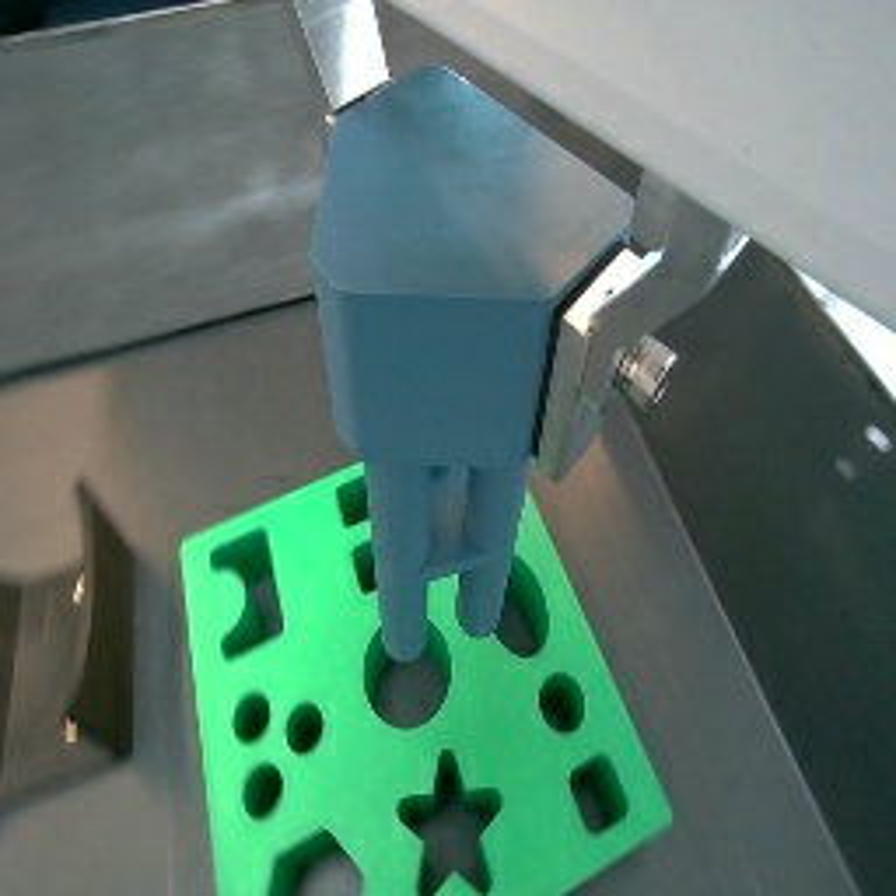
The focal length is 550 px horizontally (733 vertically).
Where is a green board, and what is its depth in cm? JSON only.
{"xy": [320, 747], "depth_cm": 30.5}
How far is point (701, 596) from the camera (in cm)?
39.3
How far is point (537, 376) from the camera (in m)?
0.122
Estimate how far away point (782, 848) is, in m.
0.322
